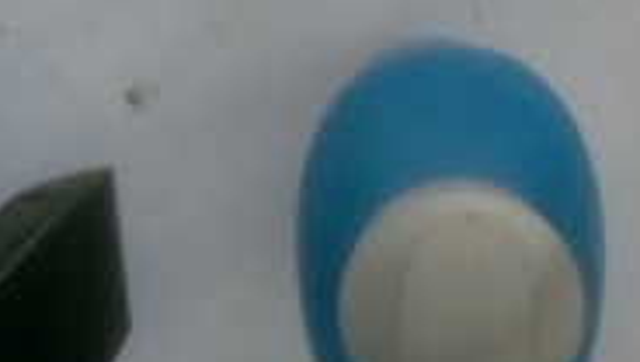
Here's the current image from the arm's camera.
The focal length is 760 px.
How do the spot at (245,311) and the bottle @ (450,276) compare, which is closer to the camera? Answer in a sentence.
Between the spot at (245,311) and the bottle @ (450,276), the lens is nearest to the bottle @ (450,276).
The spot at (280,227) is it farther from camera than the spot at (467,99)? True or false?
True
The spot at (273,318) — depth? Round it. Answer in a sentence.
The distance from the camera to the spot at (273,318) is 30 cm.
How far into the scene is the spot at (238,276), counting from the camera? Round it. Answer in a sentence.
The range from the camera to the spot at (238,276) is 30 cm.
